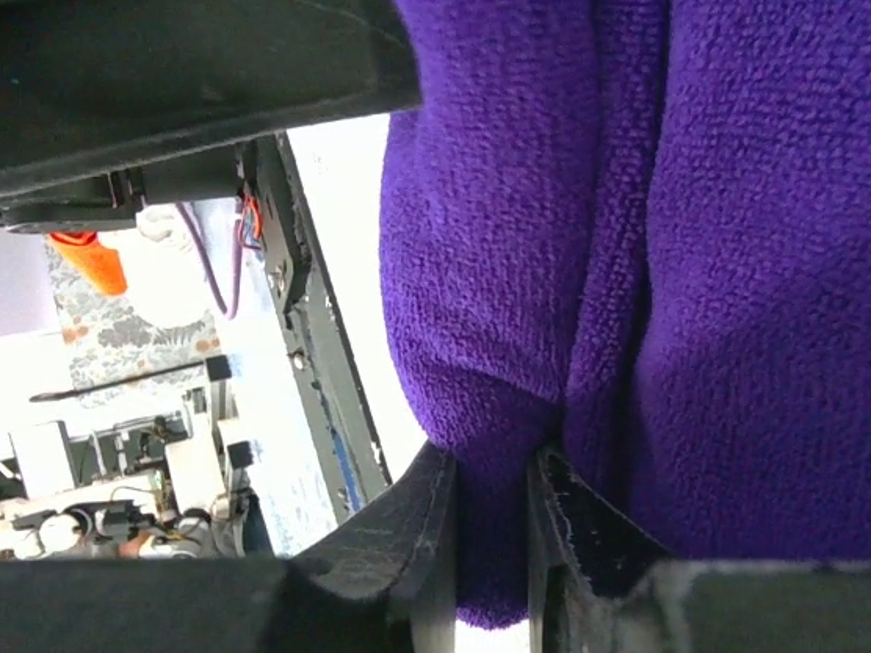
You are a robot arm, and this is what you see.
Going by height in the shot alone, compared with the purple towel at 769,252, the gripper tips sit lower.
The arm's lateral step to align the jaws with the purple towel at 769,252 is 3.5 cm to the right.
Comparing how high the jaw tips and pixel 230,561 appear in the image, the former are higher.
